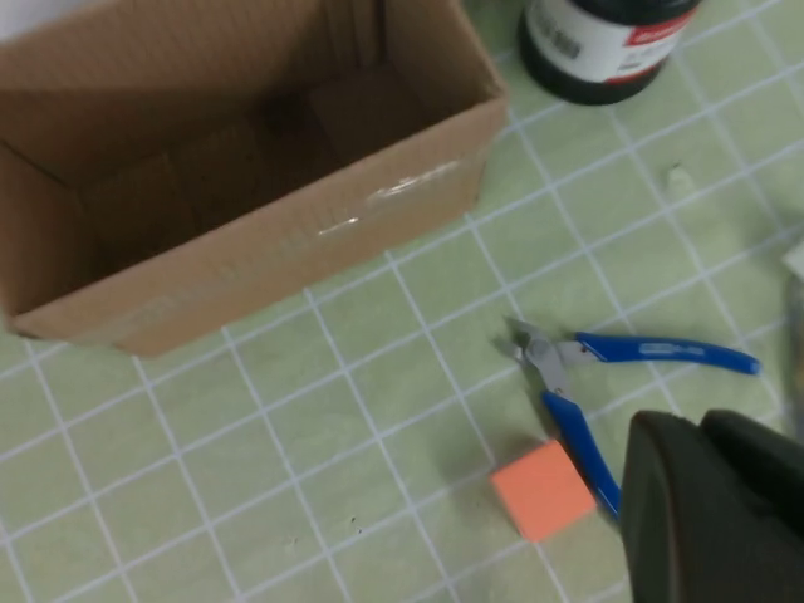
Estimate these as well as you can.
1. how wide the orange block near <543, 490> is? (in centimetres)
about 3.6 cm
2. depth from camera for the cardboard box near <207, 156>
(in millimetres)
about 422 mm
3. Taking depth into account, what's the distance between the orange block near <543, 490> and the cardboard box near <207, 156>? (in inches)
about 9.9 in
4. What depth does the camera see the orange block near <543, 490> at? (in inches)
about 14.1 in
